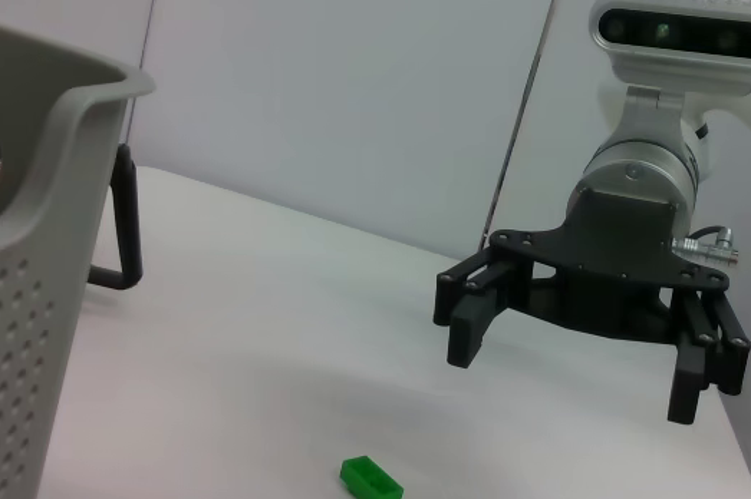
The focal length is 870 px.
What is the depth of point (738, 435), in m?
0.86
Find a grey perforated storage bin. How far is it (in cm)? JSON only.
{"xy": [58, 162], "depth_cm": 24.4}
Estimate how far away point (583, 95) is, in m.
0.82
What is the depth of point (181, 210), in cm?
78.6
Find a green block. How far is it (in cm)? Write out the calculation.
Pixel: (364, 478)
Edge pixels: (356, 497), (382, 471)
Apparent size = √((382 - 356)² + (497 - 471)²) = 37 px
Real size ≈ 1.8 cm
Depth = focal length · real size / apparent size = 870 · 1.8 / 37 = 42.3 cm
